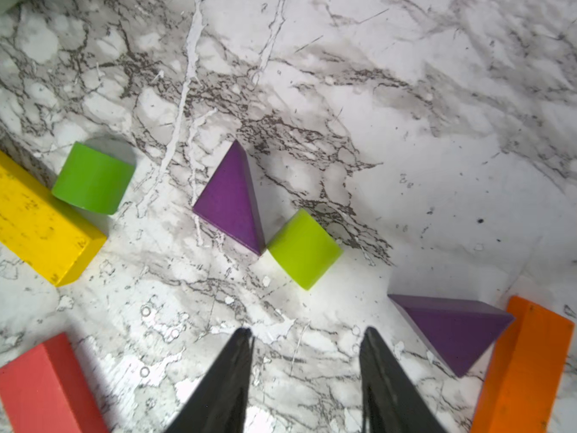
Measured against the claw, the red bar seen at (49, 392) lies left.
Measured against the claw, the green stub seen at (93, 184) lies left.
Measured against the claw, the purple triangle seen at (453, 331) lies right.
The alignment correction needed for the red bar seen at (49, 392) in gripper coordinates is 13.2 cm left and 6.6 cm down.
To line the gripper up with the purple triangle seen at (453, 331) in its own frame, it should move 7.2 cm right and 3.7 cm down.
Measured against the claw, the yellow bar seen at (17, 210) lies left.
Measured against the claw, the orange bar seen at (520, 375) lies right.
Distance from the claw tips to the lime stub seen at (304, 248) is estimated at 6.4 cm.
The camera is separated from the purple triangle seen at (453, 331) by 14.3 cm.
